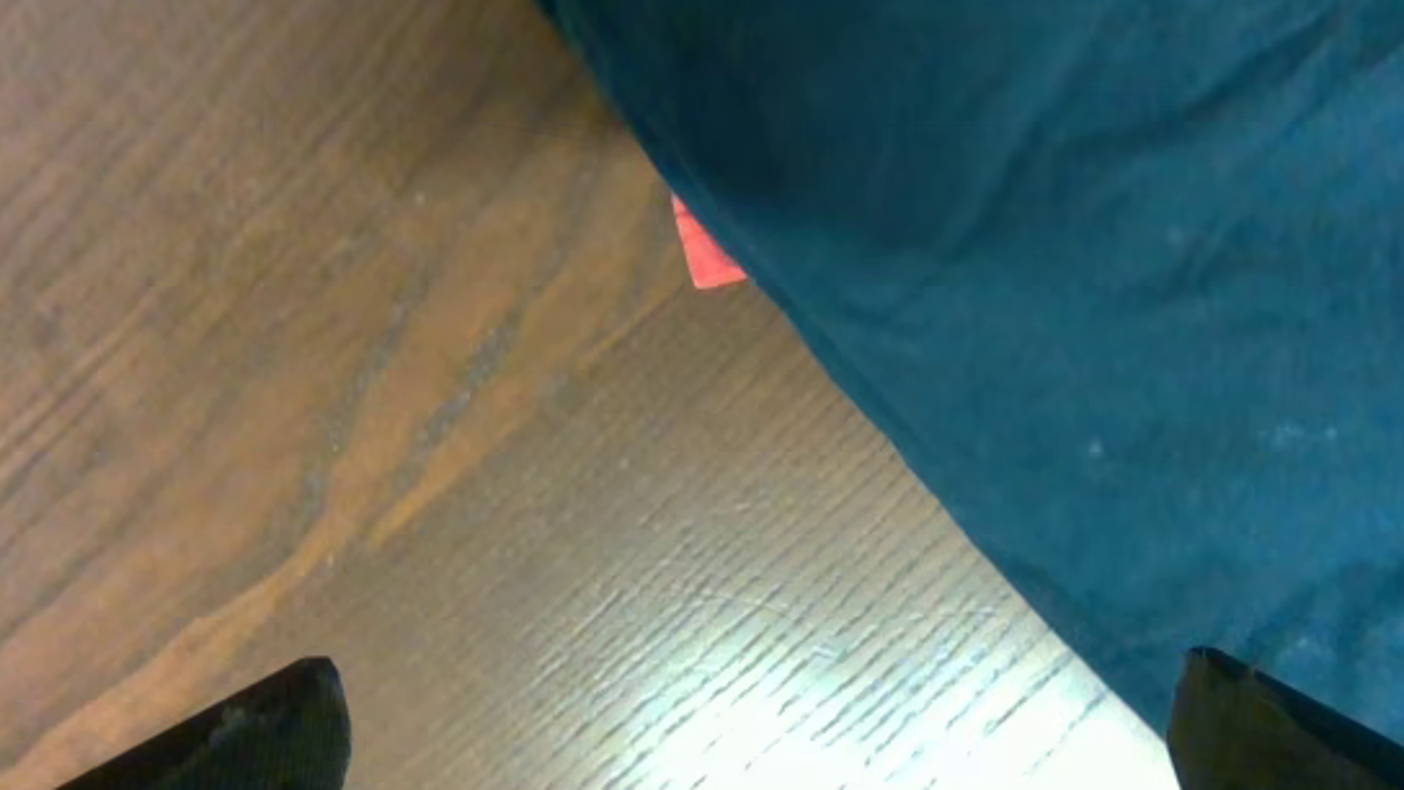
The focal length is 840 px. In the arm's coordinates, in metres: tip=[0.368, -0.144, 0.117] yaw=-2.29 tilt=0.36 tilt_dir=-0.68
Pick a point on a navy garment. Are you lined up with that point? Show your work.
Navy garment: pixel (1173, 264)
Going straight down, the gripper lands at: (760, 517)
Error right in the image ≈ 0.100 m
Error up in the image ≈ 0.065 m
Image right, in the arm's axes = (cos(yaw), sin(yaw)) = (cos(-2.29), sin(-2.29)) = (-0.659, -0.752)
Image up, in the arm's axes = (-sin(yaw), cos(yaw)) = (0.752, -0.659)
Move = error right × image right + error up × image up = 0.100 × (-0.659, -0.752) + 0.065 × (0.752, -0.659) = (-0.017, -0.118) m
Goal = tip + move = (0.368, -0.144) + (-0.017, -0.118) = (0.351, -0.262) m
Distance to move = √((-0.017)² + (-0.118)²) = 0.119 m
Lined up (within 0.02 m)? 0.119 ≥ 0.02, so no
